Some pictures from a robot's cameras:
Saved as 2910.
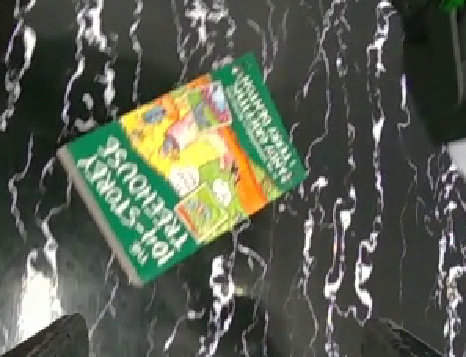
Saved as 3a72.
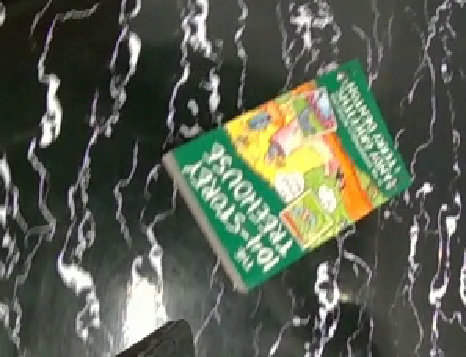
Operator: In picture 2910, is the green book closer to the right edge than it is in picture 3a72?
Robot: no
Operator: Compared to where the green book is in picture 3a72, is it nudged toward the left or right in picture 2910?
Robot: left
